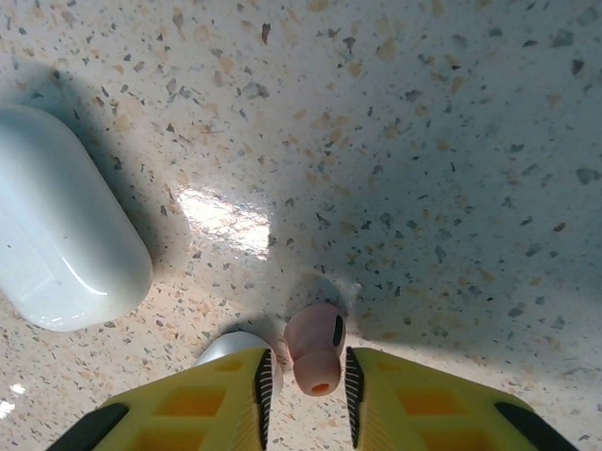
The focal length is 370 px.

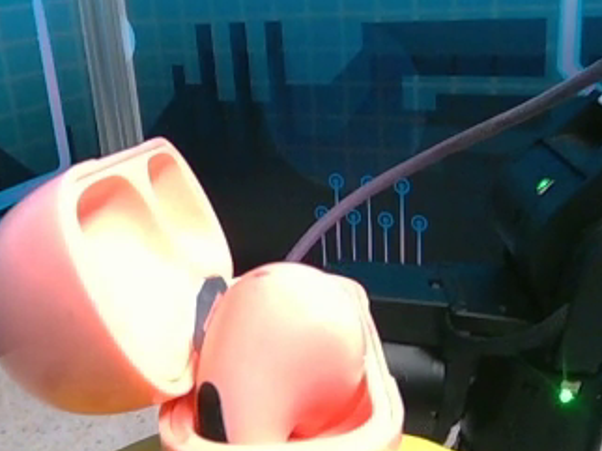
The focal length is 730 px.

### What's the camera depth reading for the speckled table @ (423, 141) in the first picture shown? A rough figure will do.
8 cm

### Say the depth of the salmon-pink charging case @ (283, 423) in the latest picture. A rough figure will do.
6 cm

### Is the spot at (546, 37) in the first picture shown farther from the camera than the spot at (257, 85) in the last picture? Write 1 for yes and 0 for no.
0

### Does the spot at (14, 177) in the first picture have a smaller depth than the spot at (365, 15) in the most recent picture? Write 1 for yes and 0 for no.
1

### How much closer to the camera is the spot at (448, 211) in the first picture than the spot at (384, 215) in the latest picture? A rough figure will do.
69 cm

